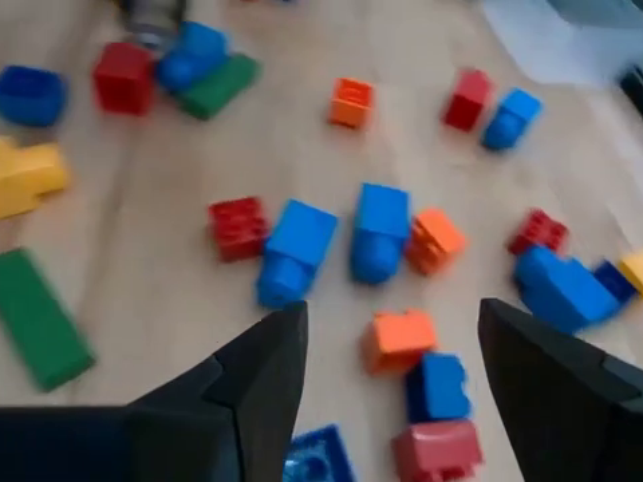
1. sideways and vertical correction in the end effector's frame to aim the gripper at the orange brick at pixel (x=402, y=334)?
right by 0.016 meters / down by 0.066 meters
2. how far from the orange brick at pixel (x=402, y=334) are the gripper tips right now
0.118 meters
